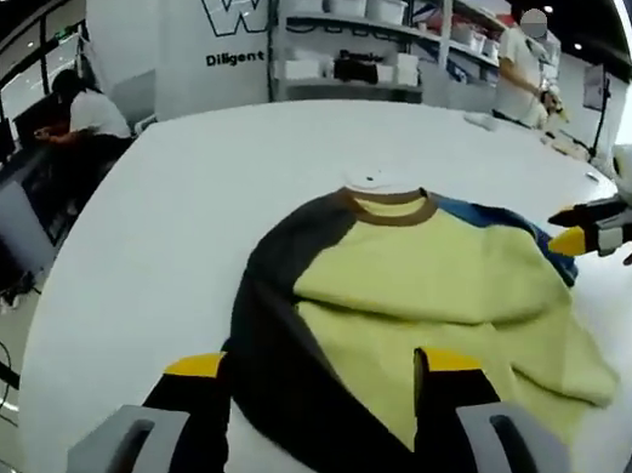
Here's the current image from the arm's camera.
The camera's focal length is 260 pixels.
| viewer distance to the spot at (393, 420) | 0.13 m |
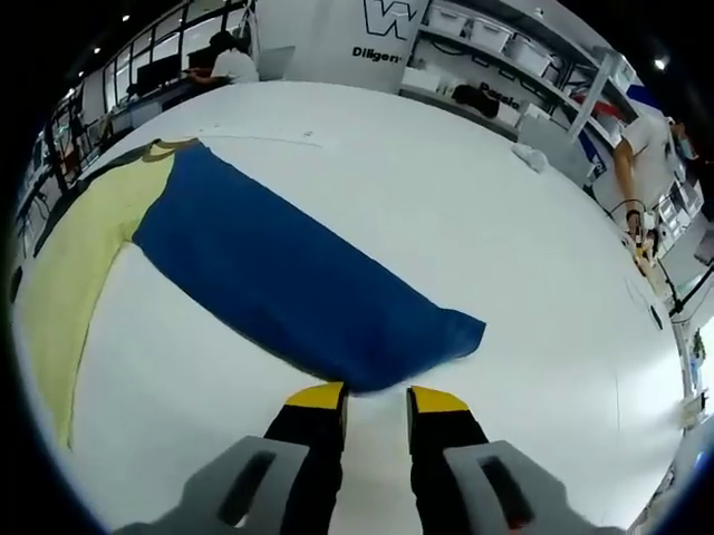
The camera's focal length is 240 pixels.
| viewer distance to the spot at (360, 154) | 0.29 m |
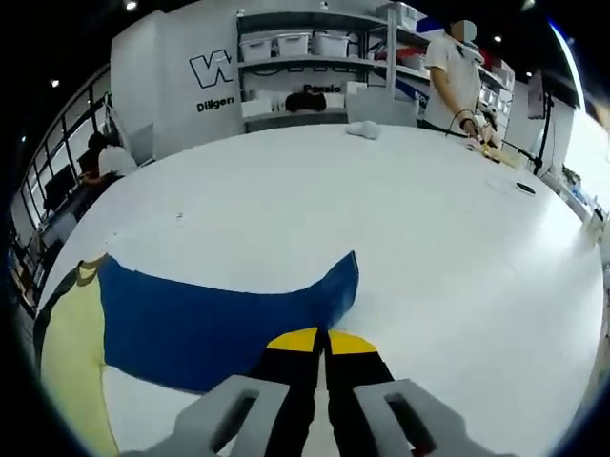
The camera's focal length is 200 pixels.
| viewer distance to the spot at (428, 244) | 0.24 m |
